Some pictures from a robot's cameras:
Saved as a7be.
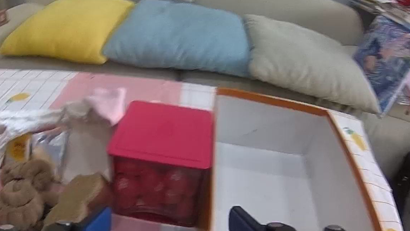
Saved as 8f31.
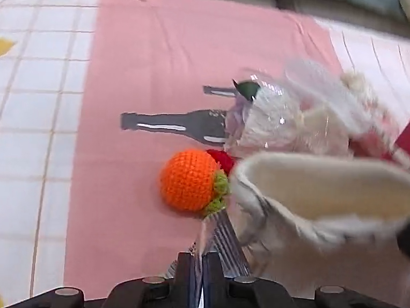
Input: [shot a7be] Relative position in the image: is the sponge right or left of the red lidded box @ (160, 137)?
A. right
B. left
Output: B.
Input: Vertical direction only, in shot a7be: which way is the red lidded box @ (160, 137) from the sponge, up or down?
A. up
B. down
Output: A.
